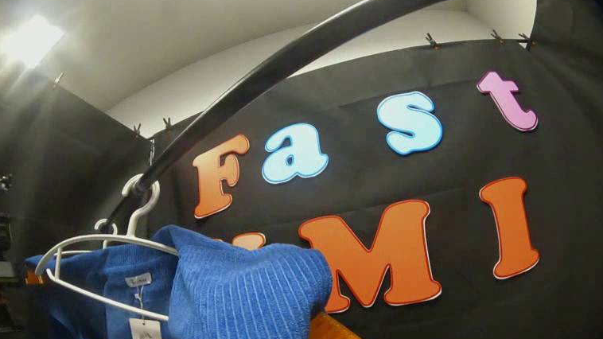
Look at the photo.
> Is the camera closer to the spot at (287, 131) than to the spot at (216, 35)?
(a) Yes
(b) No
a
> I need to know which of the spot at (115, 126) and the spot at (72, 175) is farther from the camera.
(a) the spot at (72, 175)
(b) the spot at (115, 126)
b
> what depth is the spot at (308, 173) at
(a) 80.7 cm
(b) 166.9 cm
a
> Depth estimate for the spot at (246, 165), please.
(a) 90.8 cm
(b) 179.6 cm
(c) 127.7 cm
a
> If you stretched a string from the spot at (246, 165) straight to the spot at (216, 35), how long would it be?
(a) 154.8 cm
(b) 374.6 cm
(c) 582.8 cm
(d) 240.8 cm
a
